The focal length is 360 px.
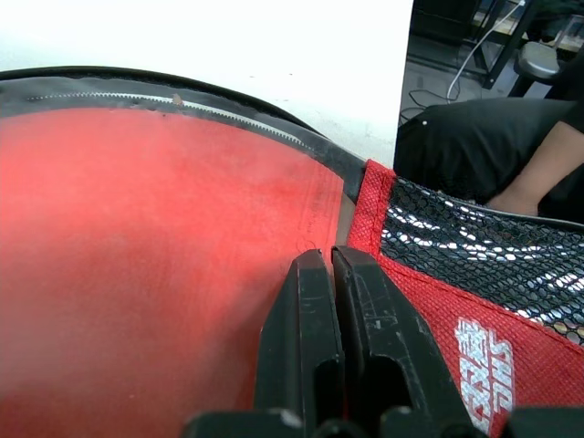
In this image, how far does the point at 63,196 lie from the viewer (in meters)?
0.110

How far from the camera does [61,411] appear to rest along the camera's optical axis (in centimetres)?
8.0

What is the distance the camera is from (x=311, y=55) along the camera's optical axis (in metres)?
0.236

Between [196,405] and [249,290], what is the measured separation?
0.032 m

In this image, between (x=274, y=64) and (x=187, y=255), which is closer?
(x=187, y=255)

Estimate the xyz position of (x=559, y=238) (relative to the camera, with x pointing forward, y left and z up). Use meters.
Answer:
(0.138, -0.106, -0.007)

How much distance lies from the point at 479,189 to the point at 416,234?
641 mm

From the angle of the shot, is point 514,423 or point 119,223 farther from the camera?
point 119,223

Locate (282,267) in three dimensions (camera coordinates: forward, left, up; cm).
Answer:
(11.0, 0.3, -1.4)

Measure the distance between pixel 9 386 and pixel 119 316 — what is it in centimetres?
2.7

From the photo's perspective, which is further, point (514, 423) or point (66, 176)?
point (66, 176)

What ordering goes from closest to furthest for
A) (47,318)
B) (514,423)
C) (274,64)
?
1. (514,423)
2. (47,318)
3. (274,64)

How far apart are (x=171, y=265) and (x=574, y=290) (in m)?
0.137

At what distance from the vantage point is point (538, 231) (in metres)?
0.138

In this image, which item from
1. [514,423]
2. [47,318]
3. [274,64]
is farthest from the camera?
[274,64]

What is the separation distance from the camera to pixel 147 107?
0.456ft

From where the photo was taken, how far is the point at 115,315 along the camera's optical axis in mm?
92

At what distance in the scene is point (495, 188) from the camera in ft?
2.230

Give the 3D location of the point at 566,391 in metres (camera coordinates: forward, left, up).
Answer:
(0.100, -0.078, -0.049)

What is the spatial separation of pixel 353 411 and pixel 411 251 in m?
0.073

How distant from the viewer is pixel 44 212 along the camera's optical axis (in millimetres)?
106

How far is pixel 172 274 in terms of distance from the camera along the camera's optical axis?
0.101 meters
